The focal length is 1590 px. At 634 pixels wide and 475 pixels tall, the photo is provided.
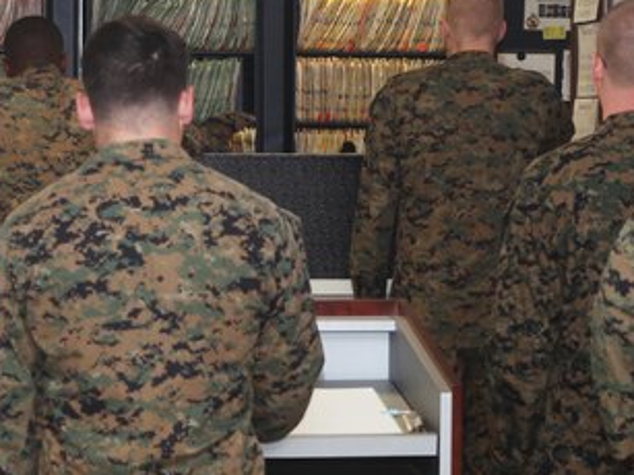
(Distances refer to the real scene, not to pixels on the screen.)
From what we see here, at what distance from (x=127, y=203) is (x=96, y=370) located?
242mm

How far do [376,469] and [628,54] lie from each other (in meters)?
0.96

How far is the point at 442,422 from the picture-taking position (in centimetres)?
315

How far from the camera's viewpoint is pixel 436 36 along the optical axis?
7355 mm

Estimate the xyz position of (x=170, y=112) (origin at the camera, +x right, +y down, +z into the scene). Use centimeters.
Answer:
(-22, -19, 237)

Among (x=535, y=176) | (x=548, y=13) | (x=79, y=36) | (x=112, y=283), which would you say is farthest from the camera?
(x=548, y=13)

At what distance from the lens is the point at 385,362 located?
11.8 feet

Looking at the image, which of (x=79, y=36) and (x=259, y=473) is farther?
(x=79, y=36)

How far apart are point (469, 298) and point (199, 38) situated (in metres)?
2.69

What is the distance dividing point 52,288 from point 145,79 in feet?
1.13

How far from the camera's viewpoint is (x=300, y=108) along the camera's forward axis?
7.28 m

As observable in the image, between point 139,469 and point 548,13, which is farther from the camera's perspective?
point 548,13

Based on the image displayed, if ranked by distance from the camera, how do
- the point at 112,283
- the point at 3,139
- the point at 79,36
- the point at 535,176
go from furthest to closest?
the point at 79,36 → the point at 3,139 → the point at 535,176 → the point at 112,283

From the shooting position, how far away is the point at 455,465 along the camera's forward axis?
10.4ft

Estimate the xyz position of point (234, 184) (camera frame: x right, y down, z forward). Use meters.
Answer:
(-0.12, -0.08, 2.38)

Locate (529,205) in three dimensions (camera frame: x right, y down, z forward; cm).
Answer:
(42, -6, 318)

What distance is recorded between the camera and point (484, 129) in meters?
4.31

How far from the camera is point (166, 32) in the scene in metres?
2.37

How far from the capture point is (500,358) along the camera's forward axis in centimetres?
318

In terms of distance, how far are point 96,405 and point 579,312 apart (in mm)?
1209

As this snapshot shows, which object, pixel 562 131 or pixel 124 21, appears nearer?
pixel 124 21

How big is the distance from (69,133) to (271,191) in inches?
25.9

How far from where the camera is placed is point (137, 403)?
7.39ft
